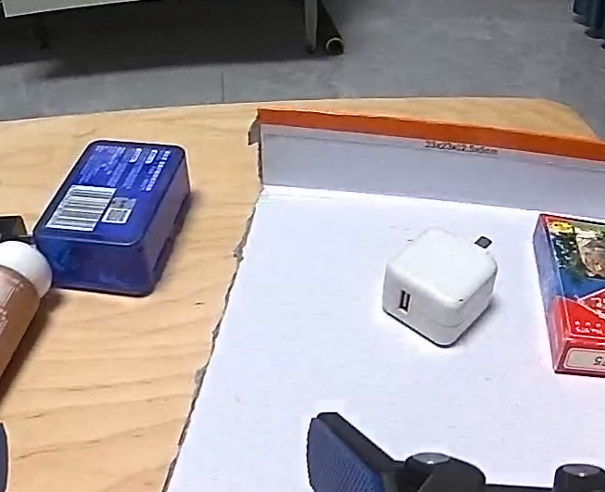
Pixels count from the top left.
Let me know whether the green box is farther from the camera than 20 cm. No green box in view, so I can't say.
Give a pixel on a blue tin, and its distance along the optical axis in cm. (116,217), 31.5 cm
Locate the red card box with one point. (602,296)
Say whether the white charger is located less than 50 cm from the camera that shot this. yep
